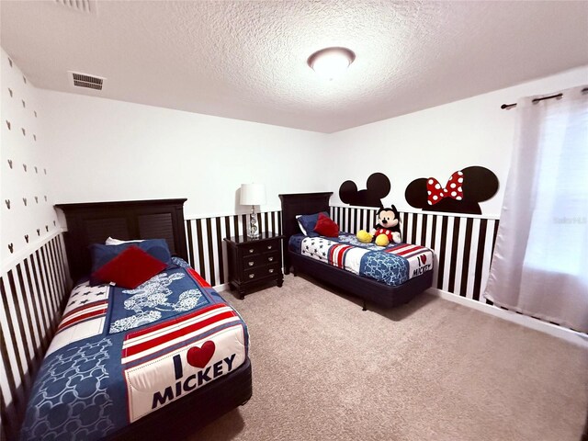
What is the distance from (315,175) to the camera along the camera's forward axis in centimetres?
416

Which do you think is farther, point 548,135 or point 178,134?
point 178,134

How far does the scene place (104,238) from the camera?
238 cm

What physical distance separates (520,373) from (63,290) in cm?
385

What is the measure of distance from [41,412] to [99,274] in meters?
1.25

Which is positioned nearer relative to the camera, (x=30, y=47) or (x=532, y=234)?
(x=30, y=47)

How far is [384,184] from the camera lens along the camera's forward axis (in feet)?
11.3

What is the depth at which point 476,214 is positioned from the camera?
2.57m

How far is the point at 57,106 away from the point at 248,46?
197cm

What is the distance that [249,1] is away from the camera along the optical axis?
1.16 m

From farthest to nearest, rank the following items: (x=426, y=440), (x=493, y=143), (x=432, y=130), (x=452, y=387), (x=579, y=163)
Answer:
(x=432, y=130) > (x=493, y=143) > (x=579, y=163) > (x=452, y=387) > (x=426, y=440)

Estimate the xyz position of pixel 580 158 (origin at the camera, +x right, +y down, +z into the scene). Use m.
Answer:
(2.35, -0.51, 1.93)

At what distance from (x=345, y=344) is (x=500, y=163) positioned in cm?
236

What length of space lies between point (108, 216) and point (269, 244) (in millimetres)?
1774

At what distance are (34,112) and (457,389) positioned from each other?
3.92 metres

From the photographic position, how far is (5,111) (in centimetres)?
146

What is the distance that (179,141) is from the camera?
2.78 meters

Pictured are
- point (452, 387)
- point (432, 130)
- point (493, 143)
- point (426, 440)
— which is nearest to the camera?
point (426, 440)

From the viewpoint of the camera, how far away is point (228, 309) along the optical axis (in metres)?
1.59

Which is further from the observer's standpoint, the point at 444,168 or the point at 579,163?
the point at 444,168

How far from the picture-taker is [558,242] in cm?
205

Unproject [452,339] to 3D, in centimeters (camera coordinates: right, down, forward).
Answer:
(143, 107, 212)

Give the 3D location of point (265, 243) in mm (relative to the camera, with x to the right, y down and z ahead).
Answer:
(-384, 311, 3127)
